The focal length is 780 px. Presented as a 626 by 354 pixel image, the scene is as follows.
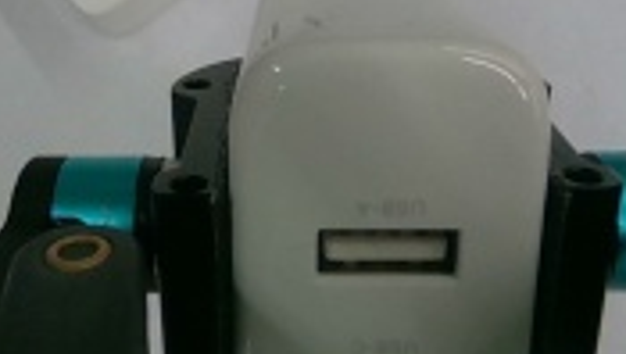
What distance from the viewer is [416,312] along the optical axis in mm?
81

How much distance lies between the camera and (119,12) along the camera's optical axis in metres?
0.237

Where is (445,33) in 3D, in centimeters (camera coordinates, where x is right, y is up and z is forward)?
(1.2, 1.4, 7.3)

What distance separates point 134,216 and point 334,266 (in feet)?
0.072

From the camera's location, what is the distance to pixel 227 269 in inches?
3.27

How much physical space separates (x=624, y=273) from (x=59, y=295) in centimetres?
5.9

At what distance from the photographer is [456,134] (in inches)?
2.93

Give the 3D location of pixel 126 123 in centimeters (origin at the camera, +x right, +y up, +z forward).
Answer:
(-6.2, 1.8, 25.7)

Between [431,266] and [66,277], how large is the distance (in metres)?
0.035

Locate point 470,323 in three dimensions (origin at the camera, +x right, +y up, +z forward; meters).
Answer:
(0.016, -0.015, 0.082)

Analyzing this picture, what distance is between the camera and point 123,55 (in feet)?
0.847

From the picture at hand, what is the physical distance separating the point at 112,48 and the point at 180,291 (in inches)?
7.60

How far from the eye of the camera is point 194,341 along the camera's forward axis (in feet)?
0.274

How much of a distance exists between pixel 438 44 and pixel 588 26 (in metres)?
0.209

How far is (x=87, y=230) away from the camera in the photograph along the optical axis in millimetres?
75

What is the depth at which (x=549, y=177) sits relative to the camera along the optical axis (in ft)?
0.274

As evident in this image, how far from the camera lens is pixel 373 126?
74 millimetres

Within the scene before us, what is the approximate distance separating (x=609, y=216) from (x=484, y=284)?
15 mm
